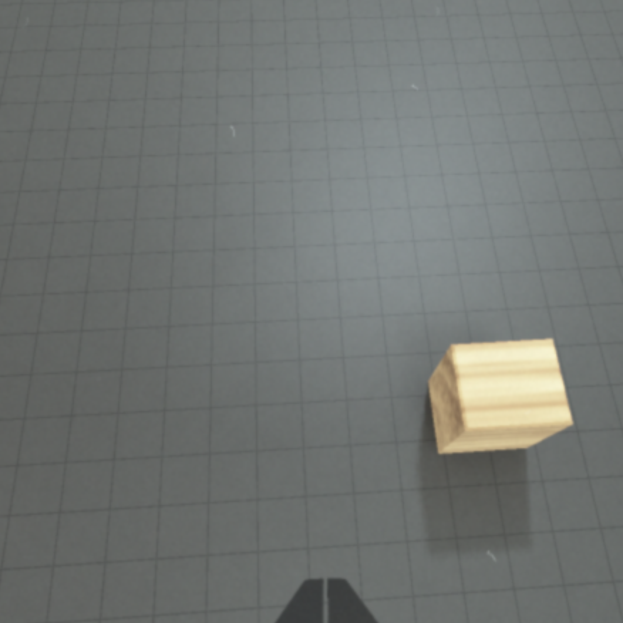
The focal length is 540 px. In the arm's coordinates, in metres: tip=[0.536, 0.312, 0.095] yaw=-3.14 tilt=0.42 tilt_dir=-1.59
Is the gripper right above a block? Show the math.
Block: at (497, 396)
Going straight down, the gripper lands at: (323, 577)
Error right in the picture ≈ 0.056 m
Error up in the picture ≈ 0.054 m
Picture right, in the arm's axes = (cos(yaw), sin(yaw)) = (cos(-3.14), sin(-3.14)) = (-1.000, -0.002)
Picture up, in the arm's axes = (-sin(yaw), cos(yaw)) = (0.002, -1.000)
Move = error right · picture right + error up · picture up = 0.056 · (-1.000, -0.002) + 0.054 · (0.002, -1.000) = (-0.056, -0.054) m
New position = tip + move = (0.536, 0.312) + (-0.056, -0.054) = (0.480, 0.258) m
Length of the move = √((-0.056)² + (-0.054)²) = 0.078 m
Lined up (within 0.02 m)? 0.078 ≥ 0.02, so no
